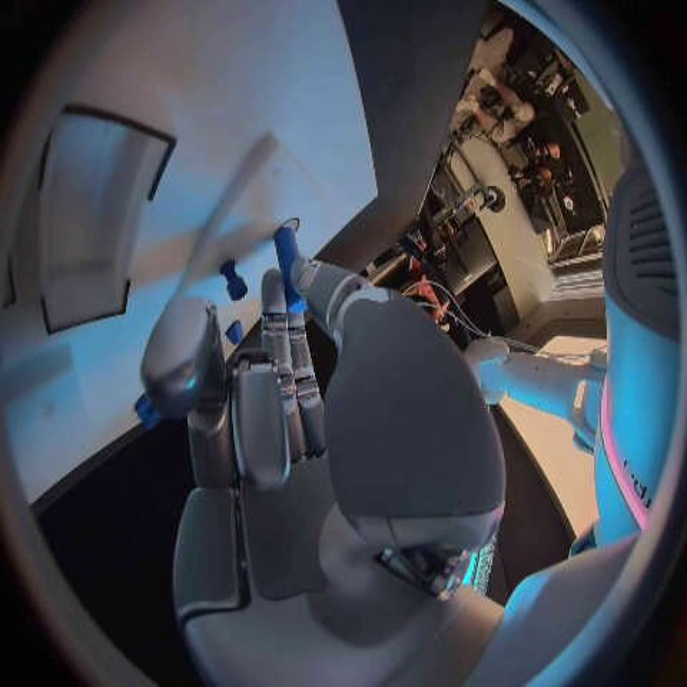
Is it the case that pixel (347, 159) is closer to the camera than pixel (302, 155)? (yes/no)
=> No
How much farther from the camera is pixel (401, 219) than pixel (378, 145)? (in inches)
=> 9.9 in
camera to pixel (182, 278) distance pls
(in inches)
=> 3.7 in
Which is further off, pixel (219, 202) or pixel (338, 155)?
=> Pixel (338, 155)
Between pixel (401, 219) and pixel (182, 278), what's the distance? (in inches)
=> 16.1 in
